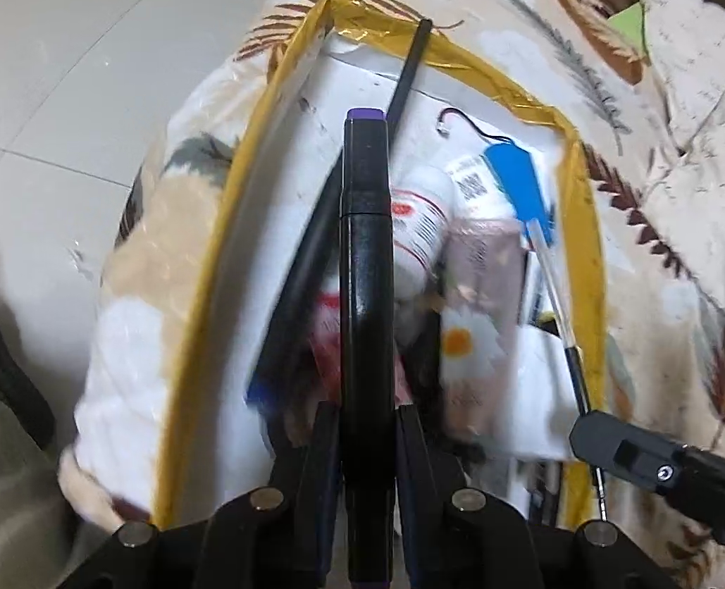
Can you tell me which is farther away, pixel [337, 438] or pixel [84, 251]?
pixel [84, 251]
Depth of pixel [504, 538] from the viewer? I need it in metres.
0.068 metres
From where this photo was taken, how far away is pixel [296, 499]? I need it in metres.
0.083 metres
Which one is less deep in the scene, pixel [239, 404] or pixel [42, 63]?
pixel [239, 404]
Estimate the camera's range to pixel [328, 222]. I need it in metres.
0.173 metres
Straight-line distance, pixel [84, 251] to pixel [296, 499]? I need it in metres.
0.639 metres
